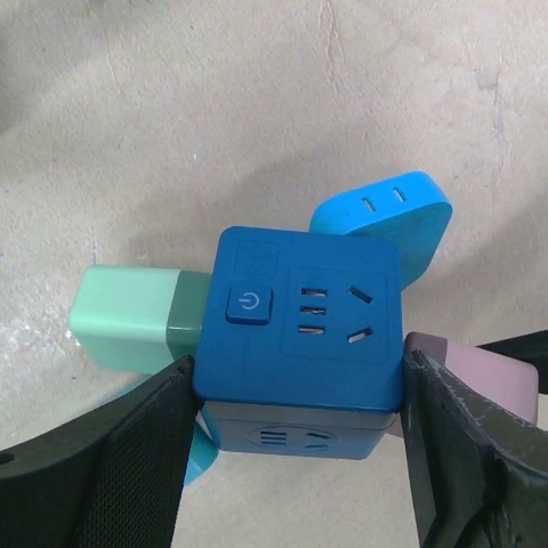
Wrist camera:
1. Reading this image like a line of Arabic text, which would you reach first, the blue cube socket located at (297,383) or the mint-green plug?
the blue cube socket
2. From the camera's viewpoint, would 'go left of the blue cube socket' be a good hint for finding the mint-green plug?
yes
